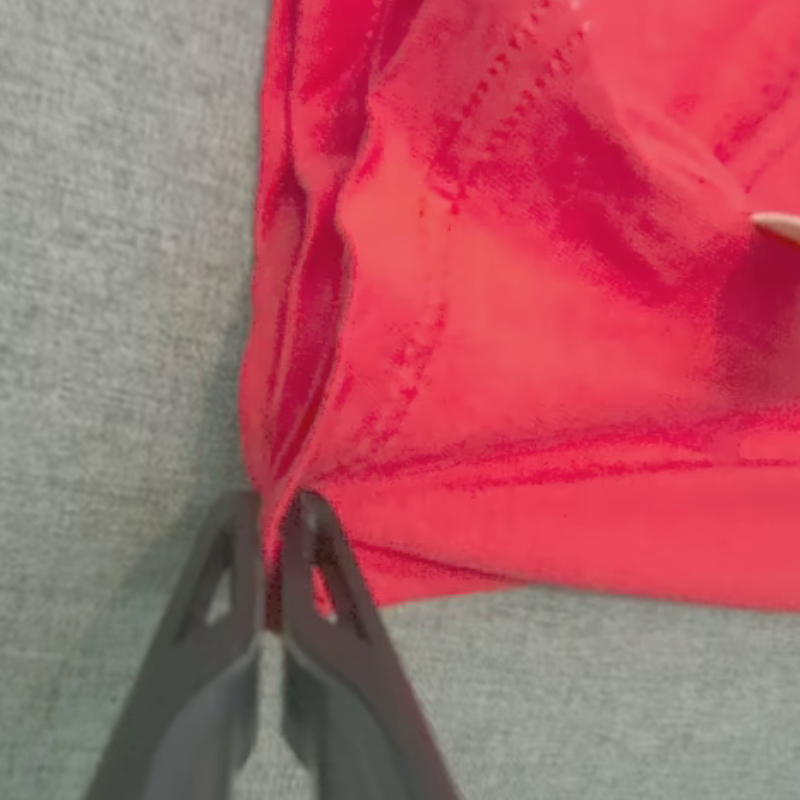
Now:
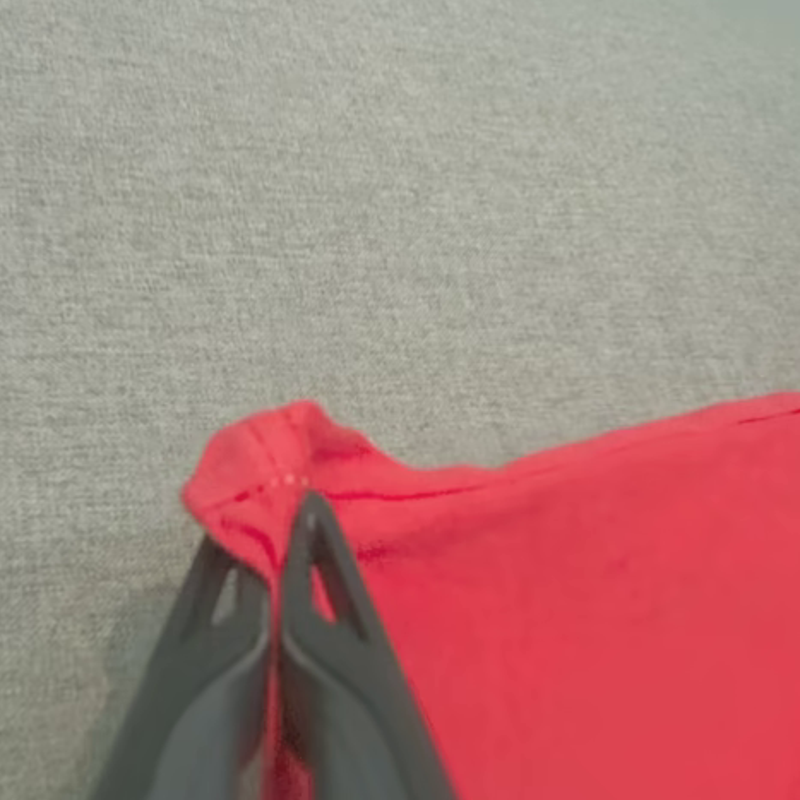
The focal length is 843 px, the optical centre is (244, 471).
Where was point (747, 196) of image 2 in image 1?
out of view
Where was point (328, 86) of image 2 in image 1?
out of view
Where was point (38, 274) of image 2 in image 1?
out of view
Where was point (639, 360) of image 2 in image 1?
out of view
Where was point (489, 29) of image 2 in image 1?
out of view
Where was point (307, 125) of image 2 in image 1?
out of view
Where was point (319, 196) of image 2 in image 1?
out of view
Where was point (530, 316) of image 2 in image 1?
out of view
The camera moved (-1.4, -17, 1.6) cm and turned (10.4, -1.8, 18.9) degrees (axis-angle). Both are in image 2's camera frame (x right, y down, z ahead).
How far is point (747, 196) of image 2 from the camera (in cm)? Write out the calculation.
Match in image 1: out of view, so can't triangulate
Estimated depth ≈ 25.0 cm
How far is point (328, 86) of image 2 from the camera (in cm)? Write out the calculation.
Match in image 1: out of view, so can't triangulate
Estimated depth ≈ 21.1 cm
